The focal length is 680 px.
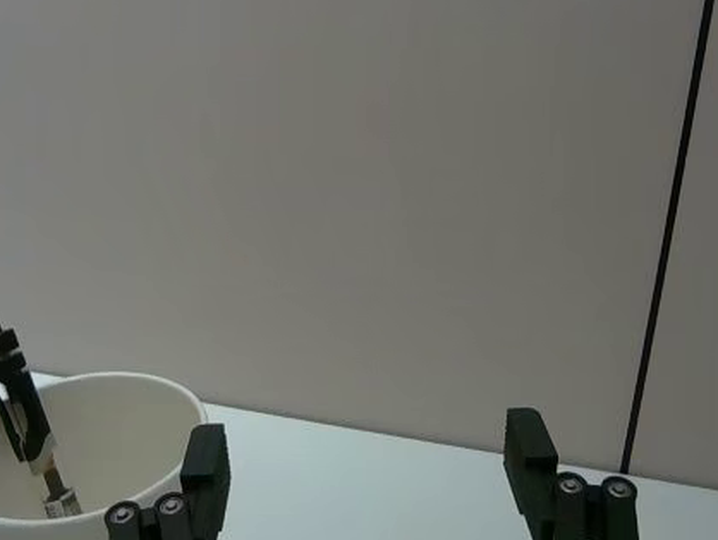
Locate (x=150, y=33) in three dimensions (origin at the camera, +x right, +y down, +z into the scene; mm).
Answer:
(-119, -135, 377)

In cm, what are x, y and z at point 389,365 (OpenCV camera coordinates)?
(1.8, 5.8, 41.9)

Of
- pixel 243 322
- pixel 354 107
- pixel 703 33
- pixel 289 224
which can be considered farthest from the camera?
pixel 243 322

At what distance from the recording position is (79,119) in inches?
16.11

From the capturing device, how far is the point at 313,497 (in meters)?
0.385

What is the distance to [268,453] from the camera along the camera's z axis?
41.9cm

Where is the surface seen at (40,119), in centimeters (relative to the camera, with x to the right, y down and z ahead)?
(-20.0, -9.4, 41.6)

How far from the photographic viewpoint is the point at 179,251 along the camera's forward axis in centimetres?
42.8

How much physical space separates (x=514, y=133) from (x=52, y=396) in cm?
25.0

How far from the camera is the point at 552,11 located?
0.322 meters

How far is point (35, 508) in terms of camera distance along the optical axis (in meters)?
0.268

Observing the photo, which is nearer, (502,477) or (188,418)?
(188,418)

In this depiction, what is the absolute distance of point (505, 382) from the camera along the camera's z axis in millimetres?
404

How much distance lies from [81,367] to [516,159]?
1.095 feet

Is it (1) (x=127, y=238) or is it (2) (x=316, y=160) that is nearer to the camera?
(2) (x=316, y=160)

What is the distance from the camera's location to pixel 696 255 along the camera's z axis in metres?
0.348

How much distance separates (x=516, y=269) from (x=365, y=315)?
9.4cm

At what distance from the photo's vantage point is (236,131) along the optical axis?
15.22 inches

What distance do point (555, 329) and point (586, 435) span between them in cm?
7.1

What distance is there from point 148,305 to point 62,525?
0.252 metres

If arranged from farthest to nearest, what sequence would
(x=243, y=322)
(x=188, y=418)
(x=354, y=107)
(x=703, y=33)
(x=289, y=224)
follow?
(x=243, y=322) → (x=289, y=224) → (x=354, y=107) → (x=703, y=33) → (x=188, y=418)

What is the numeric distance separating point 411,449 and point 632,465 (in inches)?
5.12

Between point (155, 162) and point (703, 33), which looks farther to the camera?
point (155, 162)
